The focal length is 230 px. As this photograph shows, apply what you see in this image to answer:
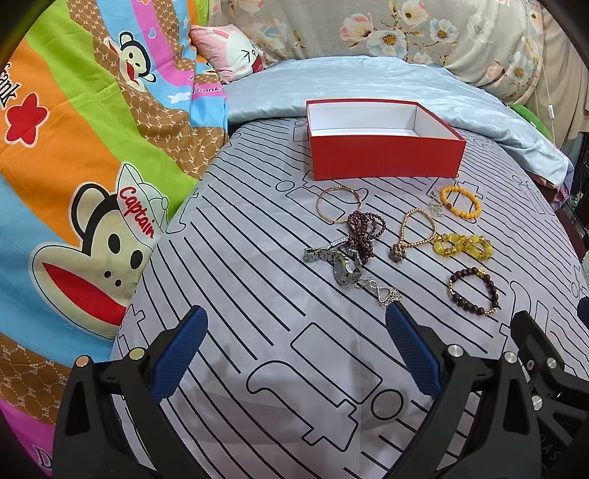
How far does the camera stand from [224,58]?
0.694 meters

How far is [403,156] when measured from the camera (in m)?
0.262

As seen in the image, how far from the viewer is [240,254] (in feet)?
0.771

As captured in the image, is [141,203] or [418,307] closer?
[418,307]

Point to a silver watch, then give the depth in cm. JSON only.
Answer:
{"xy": [340, 264], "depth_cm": 20.3}

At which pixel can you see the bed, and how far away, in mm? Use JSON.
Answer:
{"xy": [257, 279], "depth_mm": 214}

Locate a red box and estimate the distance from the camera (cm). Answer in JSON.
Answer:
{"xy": [385, 155], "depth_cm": 26.3}

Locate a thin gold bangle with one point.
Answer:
(339, 205)

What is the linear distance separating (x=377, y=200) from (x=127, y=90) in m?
0.456

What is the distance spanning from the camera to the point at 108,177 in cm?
20.3

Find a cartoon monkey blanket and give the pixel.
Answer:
(74, 184)

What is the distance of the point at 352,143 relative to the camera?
0.254m

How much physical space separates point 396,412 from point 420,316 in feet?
0.280

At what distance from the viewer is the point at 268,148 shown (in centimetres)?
37.8

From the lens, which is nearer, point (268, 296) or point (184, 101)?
point (268, 296)

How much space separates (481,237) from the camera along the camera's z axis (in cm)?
20.1

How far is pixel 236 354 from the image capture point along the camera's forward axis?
0.550 feet

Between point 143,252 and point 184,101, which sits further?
point 184,101

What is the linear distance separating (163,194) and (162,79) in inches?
16.38

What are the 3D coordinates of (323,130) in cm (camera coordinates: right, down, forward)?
(5.7, -21.1, 40.4)

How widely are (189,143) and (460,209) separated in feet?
1.721

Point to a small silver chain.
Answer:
(383, 290)

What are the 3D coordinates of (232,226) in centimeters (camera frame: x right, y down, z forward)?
(-7.4, -1.5, 26.1)
